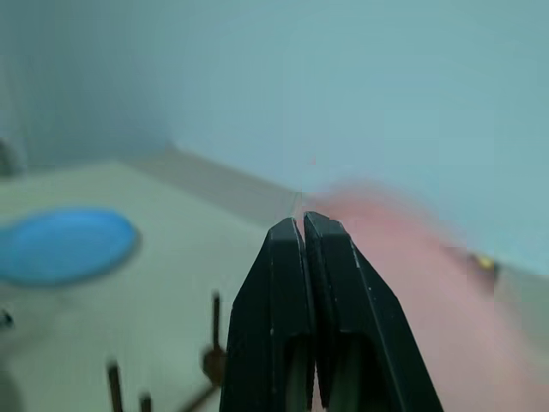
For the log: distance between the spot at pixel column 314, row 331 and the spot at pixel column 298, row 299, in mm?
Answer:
About 7 mm
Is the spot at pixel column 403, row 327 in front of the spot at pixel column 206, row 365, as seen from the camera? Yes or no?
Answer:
Yes
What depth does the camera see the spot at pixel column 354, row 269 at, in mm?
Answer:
About 69 mm
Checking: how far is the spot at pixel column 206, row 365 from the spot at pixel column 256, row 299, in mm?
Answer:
About 281 mm
